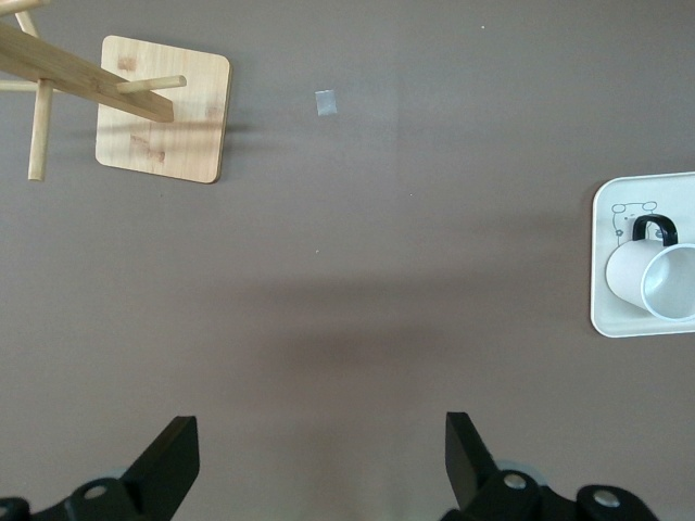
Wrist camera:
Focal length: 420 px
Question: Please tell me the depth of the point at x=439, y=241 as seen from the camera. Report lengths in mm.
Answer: ~565 millimetres

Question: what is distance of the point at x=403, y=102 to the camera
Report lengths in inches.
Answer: ~21.1 inches

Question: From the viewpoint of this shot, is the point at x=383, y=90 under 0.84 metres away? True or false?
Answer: True

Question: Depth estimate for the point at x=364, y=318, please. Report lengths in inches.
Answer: ~22.9 inches

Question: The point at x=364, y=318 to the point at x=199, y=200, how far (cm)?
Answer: ~27.3 centimetres

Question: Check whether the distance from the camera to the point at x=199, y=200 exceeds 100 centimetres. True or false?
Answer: False

